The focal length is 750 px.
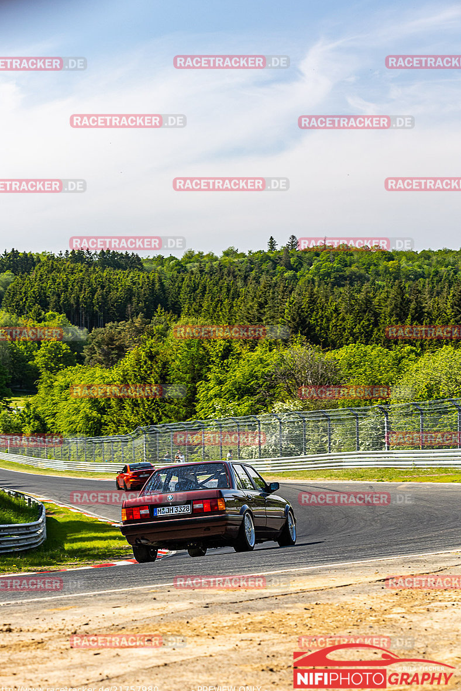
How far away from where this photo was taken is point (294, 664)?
448 cm

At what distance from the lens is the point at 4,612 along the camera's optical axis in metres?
6.44

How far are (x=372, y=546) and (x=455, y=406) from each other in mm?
16100

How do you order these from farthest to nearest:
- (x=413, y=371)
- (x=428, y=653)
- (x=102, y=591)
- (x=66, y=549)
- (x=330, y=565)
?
(x=413, y=371) > (x=66, y=549) > (x=330, y=565) > (x=102, y=591) > (x=428, y=653)

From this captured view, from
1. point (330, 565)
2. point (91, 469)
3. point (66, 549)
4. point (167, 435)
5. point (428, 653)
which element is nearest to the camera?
point (428, 653)

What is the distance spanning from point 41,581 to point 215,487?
2.70 m

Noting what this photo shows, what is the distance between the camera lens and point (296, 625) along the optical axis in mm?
5463

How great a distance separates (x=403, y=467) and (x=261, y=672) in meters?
25.0

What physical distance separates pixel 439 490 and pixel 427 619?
1541cm

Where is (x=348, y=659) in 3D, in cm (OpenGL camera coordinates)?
(72, -192, -456)

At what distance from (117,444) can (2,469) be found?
15.6 meters

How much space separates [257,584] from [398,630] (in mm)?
2367

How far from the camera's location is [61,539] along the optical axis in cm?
1756

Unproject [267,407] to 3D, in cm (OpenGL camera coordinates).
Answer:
(374, -622, -7520)

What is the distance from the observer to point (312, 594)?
6729mm

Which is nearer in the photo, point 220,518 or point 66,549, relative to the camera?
point 220,518

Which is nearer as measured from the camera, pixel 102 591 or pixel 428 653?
pixel 428 653

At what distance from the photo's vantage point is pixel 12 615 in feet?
20.5

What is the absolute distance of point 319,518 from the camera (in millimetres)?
16584

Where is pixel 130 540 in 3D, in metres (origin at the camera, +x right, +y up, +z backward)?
(-1.42, -2.78, -10.66)

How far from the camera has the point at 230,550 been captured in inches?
477

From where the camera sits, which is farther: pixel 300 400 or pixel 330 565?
pixel 300 400

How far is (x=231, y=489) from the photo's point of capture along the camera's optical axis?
34.7 ft
